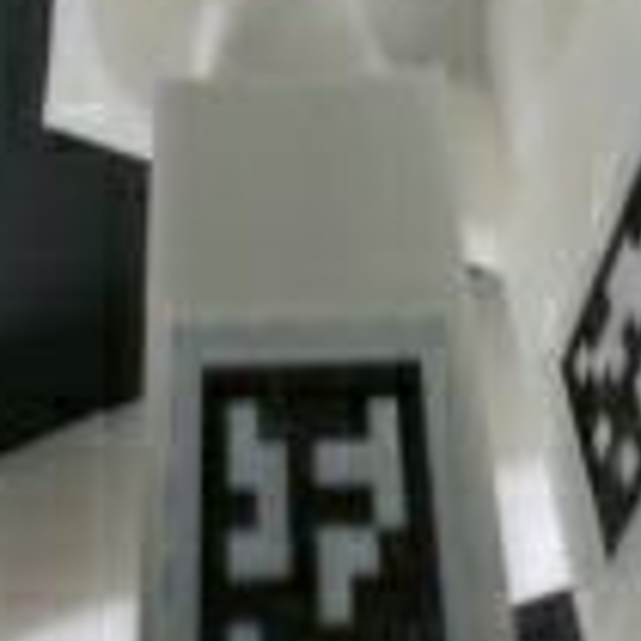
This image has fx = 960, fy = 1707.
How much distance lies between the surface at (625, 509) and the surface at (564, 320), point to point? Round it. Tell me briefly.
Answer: Straight line: 2 cm.
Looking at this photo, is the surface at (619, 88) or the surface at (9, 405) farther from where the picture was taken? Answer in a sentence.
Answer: I think the surface at (9, 405).
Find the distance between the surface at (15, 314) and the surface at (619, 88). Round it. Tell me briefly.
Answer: Approximately 11 cm.
